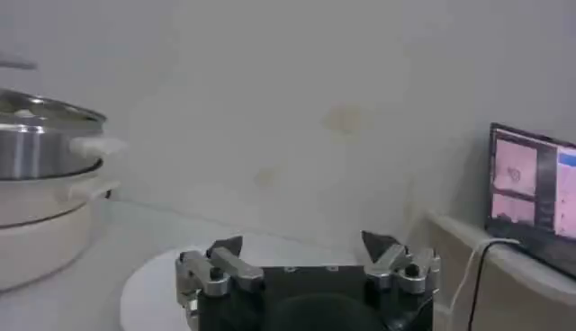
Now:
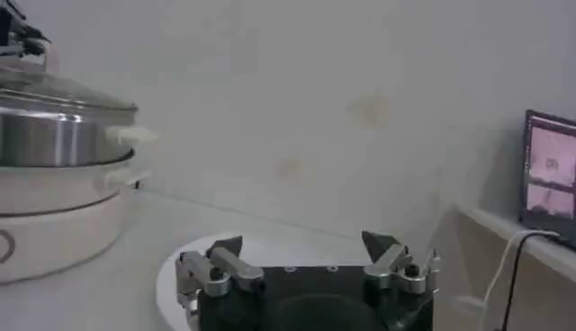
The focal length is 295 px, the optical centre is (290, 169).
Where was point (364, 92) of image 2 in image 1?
[338, 103]
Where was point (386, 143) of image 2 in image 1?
[360, 153]
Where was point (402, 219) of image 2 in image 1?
[376, 228]
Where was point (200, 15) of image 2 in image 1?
[175, 24]
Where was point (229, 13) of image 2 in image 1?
[205, 23]
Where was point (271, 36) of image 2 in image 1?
[247, 46]
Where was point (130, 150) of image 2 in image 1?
[98, 160]
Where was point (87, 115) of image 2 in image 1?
[50, 126]
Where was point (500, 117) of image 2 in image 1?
[468, 129]
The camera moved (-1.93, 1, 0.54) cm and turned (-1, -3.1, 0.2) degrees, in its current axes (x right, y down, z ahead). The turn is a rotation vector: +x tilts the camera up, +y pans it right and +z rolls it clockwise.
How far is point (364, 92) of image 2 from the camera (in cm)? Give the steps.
Same point in image 1: (338, 103)
Lens distortion: small
Without the rotation = (338, 103) rotated by (1, 3.1, -0.2) degrees = (355, 97)
Parallax in x = 355 - 364 = -9 px, too small to triangulate
Estimated depth ≈ 66.7 cm
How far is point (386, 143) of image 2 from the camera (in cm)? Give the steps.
Same point in image 1: (360, 153)
Lens distortion: small
Without the rotation = (360, 153) rotated by (1, 3.1, -0.2) degrees = (377, 147)
Parallax in x = 377 - 386 = -9 px, too small to triangulate
Estimated depth ≈ 68.5 cm
